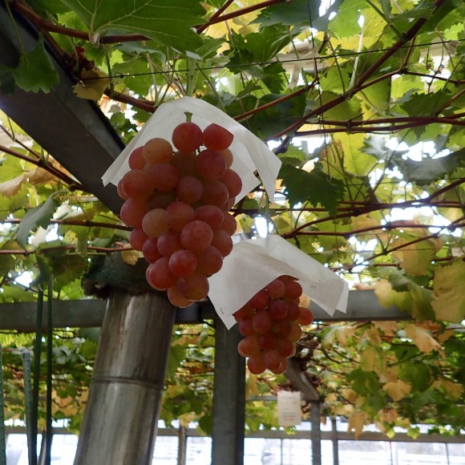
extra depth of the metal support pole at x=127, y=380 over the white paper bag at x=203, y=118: 732 mm.
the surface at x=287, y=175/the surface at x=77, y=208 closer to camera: The surface at x=287, y=175.
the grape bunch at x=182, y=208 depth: 742 mm.
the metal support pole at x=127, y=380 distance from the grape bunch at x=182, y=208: 835 mm.
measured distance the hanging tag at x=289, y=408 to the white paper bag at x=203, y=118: 2306 mm.
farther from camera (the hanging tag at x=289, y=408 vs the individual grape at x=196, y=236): The hanging tag.
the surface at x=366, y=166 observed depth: 1390 mm.
